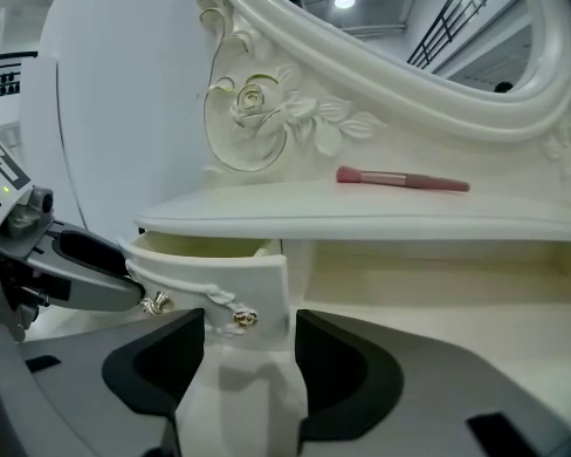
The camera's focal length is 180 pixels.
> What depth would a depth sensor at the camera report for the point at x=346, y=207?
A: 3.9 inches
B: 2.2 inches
A: 3.9 inches
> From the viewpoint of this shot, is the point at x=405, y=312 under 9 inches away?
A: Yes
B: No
A: Yes
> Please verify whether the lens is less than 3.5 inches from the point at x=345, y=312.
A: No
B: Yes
A: No
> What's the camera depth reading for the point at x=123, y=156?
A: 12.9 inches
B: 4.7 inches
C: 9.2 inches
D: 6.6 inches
A: 12.9 inches
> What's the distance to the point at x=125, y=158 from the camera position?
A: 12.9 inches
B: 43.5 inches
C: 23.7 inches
A: 12.9 inches
